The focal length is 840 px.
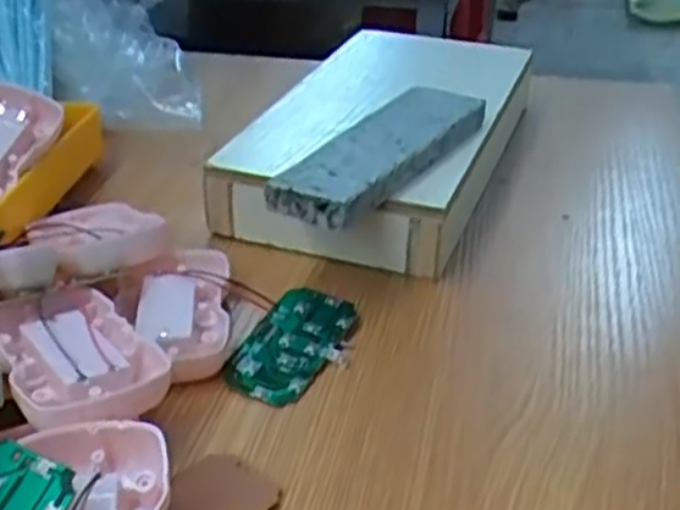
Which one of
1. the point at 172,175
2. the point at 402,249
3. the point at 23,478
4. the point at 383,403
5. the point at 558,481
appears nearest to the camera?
the point at 23,478

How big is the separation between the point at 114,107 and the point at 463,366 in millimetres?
305

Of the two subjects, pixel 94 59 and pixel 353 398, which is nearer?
pixel 353 398

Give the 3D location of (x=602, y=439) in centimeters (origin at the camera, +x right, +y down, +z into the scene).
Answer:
(10.4, 7.4, 33.6)

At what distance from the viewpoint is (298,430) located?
1.100ft

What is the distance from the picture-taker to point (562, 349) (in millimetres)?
384

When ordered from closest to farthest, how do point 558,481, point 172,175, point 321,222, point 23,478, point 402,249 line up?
point 23,478, point 558,481, point 321,222, point 402,249, point 172,175

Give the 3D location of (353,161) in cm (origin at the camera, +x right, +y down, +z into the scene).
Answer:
(0.7, -4.6, 41.6)

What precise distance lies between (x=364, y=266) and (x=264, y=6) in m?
0.875

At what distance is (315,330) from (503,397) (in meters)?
0.090

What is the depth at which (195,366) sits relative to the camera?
0.355 meters

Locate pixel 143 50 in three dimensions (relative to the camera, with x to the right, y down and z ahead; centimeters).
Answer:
(-14.1, -14.7, 59.5)

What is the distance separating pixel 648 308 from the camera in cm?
41.8

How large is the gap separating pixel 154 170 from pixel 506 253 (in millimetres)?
237

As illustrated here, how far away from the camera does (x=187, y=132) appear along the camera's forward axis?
1.762 ft

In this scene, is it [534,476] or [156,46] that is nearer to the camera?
[534,476]

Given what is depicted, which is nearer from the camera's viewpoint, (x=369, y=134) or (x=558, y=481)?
(x=558, y=481)

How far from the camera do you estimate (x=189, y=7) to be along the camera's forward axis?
1346 millimetres

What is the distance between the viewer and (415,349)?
38.7cm

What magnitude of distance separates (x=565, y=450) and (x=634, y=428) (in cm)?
3.3

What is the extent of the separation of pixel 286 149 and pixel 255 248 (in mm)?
58

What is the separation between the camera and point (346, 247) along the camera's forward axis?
0.444 m

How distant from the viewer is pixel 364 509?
0.302 m
